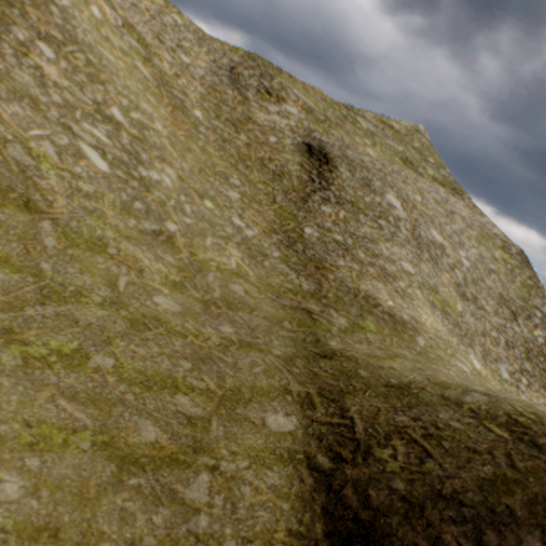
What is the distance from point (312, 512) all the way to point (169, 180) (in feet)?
64.8

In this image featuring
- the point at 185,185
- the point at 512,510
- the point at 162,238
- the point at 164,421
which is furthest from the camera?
the point at 185,185

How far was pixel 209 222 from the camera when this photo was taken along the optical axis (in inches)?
1217

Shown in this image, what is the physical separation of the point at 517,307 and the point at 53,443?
40730 millimetres

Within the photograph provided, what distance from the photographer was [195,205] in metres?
31.3

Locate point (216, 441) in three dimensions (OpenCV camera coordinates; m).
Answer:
(-1.73, 5.46, 18.34)

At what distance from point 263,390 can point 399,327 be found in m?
10.7

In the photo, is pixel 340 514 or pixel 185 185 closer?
pixel 340 514

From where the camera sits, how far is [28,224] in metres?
22.1

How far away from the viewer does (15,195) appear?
22.6 meters

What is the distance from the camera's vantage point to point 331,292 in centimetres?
3046

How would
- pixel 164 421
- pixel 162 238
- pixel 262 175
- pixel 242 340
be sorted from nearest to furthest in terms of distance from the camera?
pixel 164 421 → pixel 242 340 → pixel 162 238 → pixel 262 175

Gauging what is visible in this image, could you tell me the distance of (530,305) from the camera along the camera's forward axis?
48.6 m

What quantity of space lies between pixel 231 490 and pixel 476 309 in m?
31.1

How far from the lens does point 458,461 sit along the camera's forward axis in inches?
696

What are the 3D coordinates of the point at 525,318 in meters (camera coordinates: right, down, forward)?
(21.17, 3.85, 46.35)

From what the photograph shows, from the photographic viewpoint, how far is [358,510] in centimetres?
1648

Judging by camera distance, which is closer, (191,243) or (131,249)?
(131,249)

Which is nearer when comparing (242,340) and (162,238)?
(242,340)

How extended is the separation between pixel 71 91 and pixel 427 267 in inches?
965

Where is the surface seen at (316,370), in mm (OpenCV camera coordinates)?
(1857, 4060, 23253)

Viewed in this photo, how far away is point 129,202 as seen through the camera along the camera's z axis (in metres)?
27.2

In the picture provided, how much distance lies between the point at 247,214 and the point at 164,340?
14.3 m
